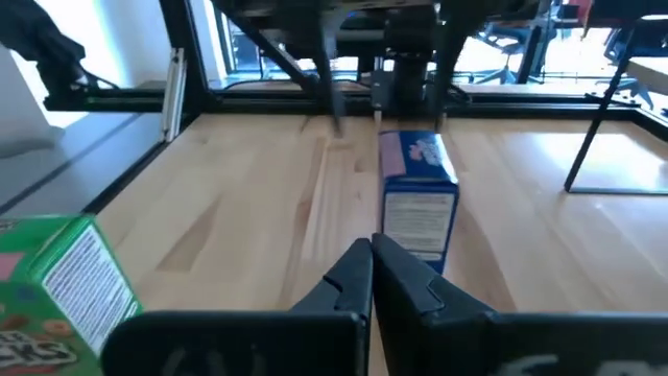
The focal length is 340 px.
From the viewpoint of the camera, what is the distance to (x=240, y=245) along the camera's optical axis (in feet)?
1.053

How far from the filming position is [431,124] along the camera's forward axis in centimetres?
54.6

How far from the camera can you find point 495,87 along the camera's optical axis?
2.165 ft

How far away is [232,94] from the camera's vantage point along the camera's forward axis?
1.992 feet

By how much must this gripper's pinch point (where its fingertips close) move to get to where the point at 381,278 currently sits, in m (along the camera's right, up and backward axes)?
(0.000, -0.004, 0.023)

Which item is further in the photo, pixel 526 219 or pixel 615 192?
pixel 615 192

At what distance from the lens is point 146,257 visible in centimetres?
30.8

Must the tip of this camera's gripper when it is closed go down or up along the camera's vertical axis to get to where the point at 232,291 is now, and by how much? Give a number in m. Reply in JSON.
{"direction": "down", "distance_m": 0.066}

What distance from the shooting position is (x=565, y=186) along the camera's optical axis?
1.294ft

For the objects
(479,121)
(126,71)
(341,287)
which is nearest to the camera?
(341,287)

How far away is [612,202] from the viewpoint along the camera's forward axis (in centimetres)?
37.3

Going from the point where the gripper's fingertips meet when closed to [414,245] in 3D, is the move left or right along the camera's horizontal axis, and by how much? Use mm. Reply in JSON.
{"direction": "right", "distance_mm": 35}

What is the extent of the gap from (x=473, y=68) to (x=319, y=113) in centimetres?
308.1

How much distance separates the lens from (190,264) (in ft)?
0.987

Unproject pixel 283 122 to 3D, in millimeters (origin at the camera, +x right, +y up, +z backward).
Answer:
(-94, 109, -558)

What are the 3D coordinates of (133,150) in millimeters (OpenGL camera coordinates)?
(-297, 54, -481)

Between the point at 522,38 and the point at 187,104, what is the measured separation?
9.621 ft

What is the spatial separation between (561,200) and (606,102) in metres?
0.110

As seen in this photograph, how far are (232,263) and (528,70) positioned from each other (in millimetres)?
2827

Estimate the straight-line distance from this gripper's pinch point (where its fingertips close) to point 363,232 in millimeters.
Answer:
228

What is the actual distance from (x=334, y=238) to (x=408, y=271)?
10.02 inches

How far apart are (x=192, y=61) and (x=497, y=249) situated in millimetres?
519

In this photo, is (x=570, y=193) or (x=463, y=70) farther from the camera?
(x=463, y=70)

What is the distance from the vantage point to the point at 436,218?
19.4 cm

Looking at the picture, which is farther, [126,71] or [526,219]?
[126,71]

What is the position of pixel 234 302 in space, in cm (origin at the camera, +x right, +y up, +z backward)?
(-8.4, -9.0, -26.8)

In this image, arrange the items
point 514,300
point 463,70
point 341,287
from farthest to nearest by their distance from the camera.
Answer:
point 463,70, point 514,300, point 341,287
